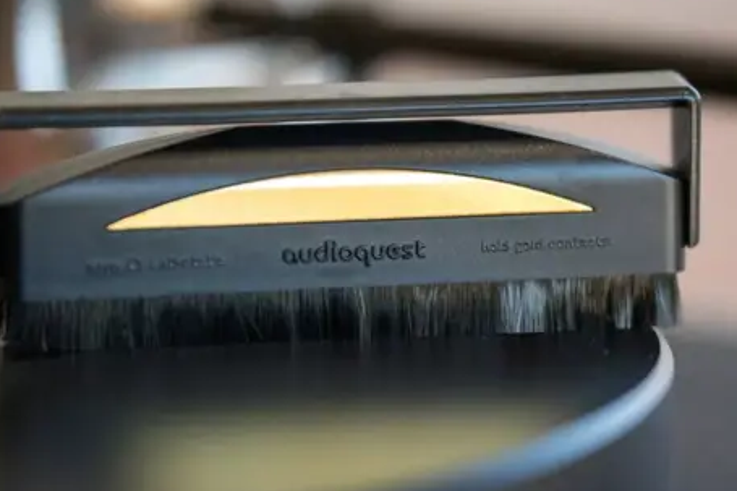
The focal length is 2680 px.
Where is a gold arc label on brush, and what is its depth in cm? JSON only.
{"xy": [345, 203], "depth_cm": 39.4}
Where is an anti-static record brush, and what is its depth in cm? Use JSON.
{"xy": [334, 214], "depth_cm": 39.3}
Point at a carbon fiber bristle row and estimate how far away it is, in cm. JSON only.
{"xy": [344, 313], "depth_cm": 40.3}
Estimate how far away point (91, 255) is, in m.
0.390
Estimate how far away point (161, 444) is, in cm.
36.5
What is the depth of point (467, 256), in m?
0.398
